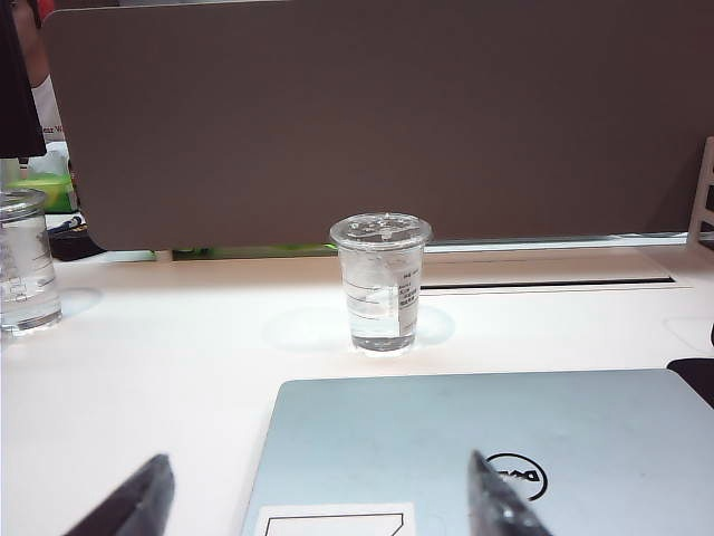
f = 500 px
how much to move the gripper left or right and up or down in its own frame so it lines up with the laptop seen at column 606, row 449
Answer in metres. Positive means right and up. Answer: 0.167, -0.189
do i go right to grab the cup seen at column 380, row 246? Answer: yep
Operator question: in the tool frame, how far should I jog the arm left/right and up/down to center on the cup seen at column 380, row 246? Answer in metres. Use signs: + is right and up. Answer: 0.019, -0.119
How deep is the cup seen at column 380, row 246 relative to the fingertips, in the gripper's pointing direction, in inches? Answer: 13.2
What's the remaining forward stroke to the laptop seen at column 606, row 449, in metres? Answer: 0.175
